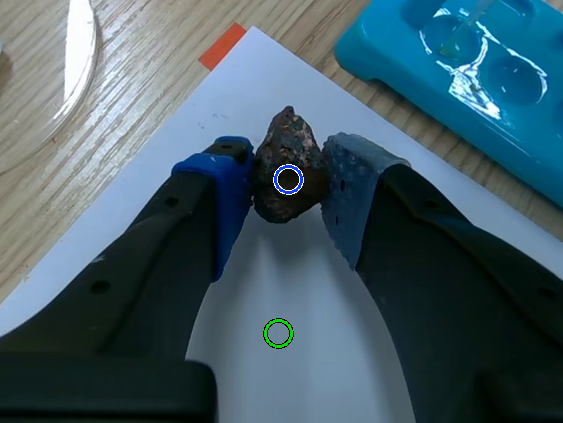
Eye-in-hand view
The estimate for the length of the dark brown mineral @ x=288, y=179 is 0.031 m.
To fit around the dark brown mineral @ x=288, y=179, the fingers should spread 0.020 m.
